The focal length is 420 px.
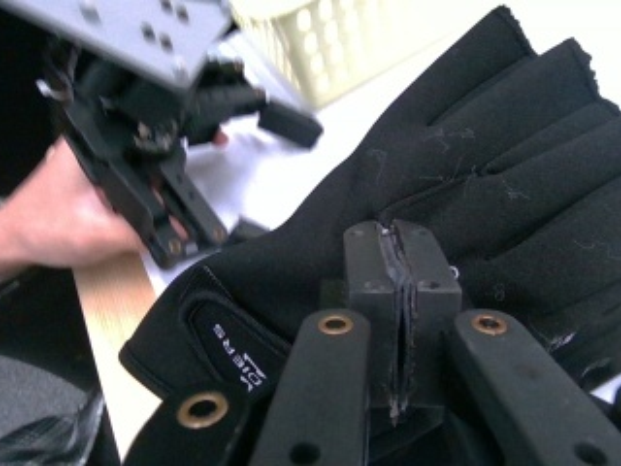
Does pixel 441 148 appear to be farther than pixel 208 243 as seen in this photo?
No

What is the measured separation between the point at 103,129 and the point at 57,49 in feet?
0.116

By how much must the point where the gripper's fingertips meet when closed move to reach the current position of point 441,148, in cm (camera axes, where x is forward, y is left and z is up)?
(3.3, -2.7, 3.6)

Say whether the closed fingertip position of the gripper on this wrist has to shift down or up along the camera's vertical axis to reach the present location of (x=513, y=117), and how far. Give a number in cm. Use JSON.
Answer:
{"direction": "up", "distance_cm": 4.6}

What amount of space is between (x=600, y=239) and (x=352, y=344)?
83mm

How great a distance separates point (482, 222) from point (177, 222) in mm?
149

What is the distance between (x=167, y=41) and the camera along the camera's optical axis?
0.183 m

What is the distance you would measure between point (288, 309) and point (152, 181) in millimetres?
102

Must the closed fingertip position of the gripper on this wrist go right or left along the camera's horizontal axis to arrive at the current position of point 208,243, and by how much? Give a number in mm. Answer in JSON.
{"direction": "left", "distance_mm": 69}

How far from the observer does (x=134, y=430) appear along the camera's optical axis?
0.239 metres

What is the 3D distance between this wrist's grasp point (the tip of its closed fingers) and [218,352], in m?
0.092

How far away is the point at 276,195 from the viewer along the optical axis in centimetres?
27.5

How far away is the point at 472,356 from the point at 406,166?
0.095m

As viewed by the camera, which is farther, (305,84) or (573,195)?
(305,84)

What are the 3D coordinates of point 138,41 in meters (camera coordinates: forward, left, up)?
(0.175, 0.068, 0.077)

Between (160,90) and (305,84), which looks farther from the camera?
(305,84)

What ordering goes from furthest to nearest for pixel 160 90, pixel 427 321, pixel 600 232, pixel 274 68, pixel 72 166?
pixel 274 68, pixel 72 166, pixel 160 90, pixel 600 232, pixel 427 321

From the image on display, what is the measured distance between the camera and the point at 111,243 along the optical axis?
24.8cm

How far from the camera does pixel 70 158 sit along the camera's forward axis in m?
0.227

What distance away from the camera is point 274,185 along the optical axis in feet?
0.915

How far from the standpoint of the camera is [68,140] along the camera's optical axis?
20.4 cm

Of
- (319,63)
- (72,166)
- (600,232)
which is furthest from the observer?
(319,63)

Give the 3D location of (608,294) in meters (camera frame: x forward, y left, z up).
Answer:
(0.110, -0.083, -0.017)

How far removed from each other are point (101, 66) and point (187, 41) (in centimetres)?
3.6

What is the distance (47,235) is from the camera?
0.828 ft

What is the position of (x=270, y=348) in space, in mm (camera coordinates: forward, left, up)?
(166, 15, -45)

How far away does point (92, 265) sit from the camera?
308 mm
